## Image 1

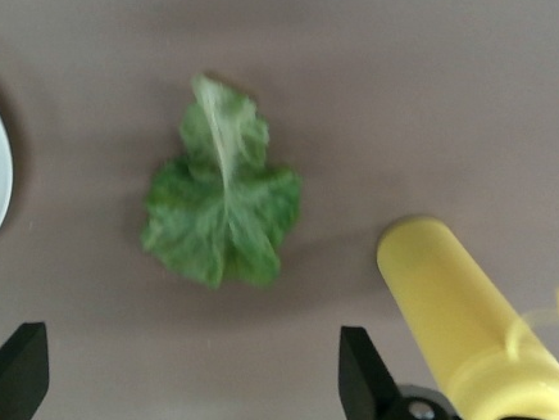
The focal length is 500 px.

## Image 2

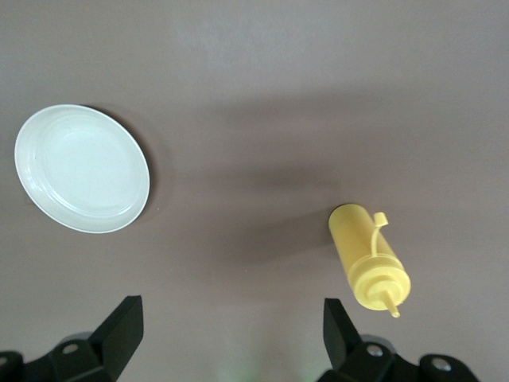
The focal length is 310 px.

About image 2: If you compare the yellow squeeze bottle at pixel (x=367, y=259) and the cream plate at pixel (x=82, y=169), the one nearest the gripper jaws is the yellow squeeze bottle.
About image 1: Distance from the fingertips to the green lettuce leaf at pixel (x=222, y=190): 8 inches.
